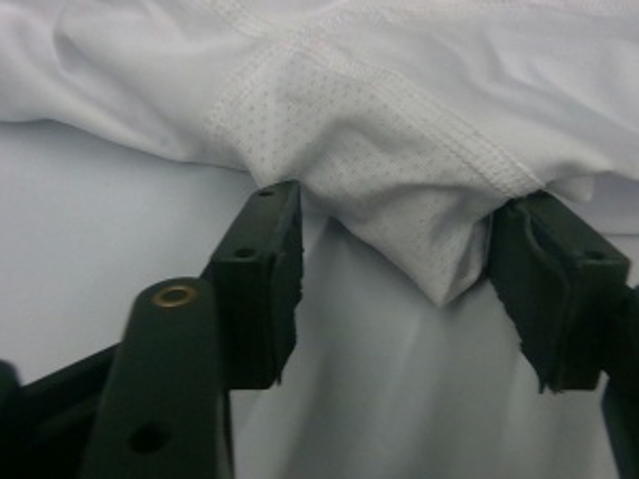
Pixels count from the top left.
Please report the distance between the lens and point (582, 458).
12 centimetres.

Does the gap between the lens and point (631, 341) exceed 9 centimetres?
No.

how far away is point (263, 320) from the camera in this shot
8 centimetres.

